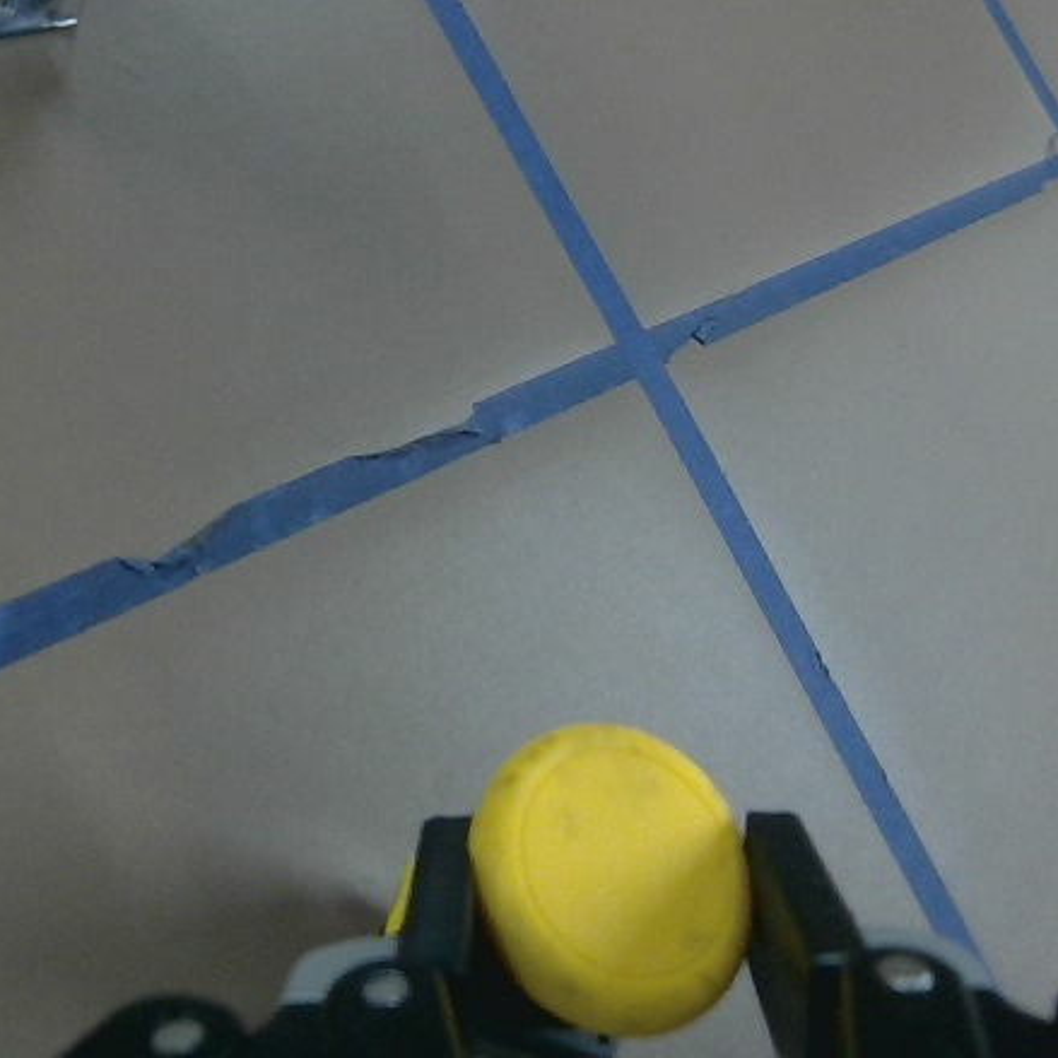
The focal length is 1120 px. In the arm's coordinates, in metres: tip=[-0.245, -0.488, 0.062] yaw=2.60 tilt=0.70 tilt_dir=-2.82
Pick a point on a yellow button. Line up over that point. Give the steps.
Yellow button: pixel (610, 878)
Spot straight below the gripper: (608, 883)
Offset right in the image ≈ -0.010 m
Offset up in the image ≈ 0.000 m
Image right, in the arm's axes = (cos(yaw), sin(yaw)) = (cos(2.60), sin(2.60)) = (-0.857, 0.516)
Image up, in the arm's axes = (-sin(yaw), cos(yaw)) = (-0.516, -0.857)
Move = offset right × image right + offset up × image up = -0.010 × (-0.857, 0.516) + 0.000 × (-0.516, -0.857) = (0.009, -0.005) m
Target = tip + move = (-0.245, -0.488) + (0.009, -0.005) = (-0.236, -0.493) m
Length of the move = √(0.009² + (-0.005)²) = 0.010 m
Lined up before moving (within 0.02 m)? 0.010 < 0.02, so yes
